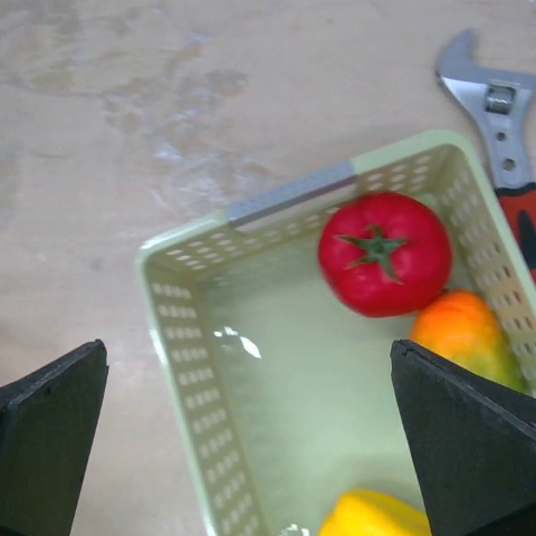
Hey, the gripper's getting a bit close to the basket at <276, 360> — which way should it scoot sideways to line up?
Right
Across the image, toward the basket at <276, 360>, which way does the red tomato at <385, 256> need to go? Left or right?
Left
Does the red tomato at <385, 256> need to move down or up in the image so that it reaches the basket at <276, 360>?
Down
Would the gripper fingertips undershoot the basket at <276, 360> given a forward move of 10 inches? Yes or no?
No
